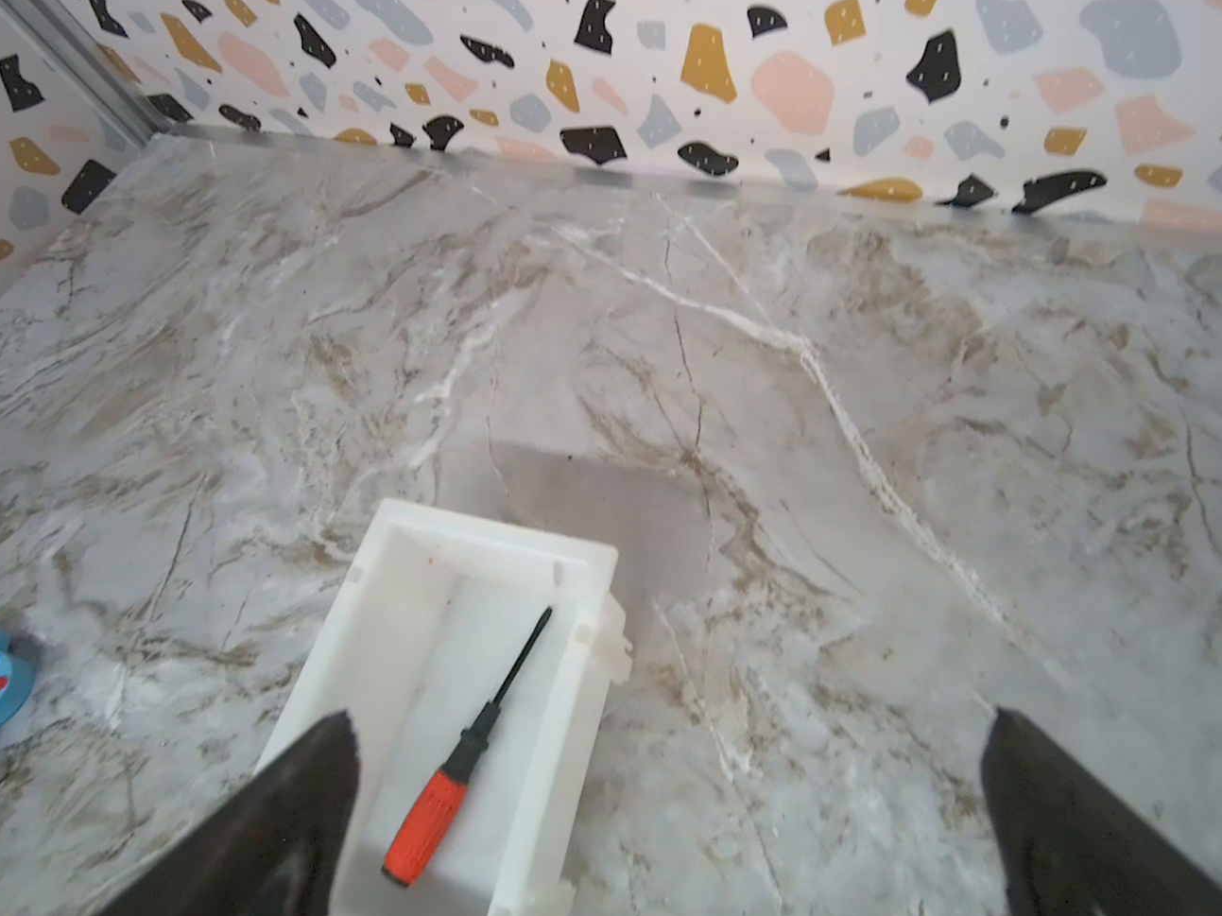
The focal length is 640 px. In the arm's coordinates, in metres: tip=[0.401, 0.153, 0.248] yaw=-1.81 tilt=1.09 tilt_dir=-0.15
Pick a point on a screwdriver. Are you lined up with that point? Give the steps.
Screwdriver: at (443, 795)
Spot straight below the gripper: (751, 824)
Error right in the image: about -0.137 m
Error up in the image: about 0.011 m
Image right, in the arm's axes = (cos(yaw), sin(yaw)) = (cos(-1.81), sin(-1.81)) = (-0.237, -0.972)
Image up, in the arm's axes = (-sin(yaw), cos(yaw)) = (0.972, -0.237)
Move = error right * image right + error up * image up = -0.137 * (-0.237, -0.972) + 0.011 * (0.972, -0.237) = (0.043, 0.131) m
Goal = tip + move = (0.401, 0.153) + (0.043, 0.131) = (0.444, 0.284) m
Length of the move = sqrt(0.043^2 + 0.131^2) = 0.138 m
Lined up (within 0.02 m)? 0.138 >= 0.02, so no
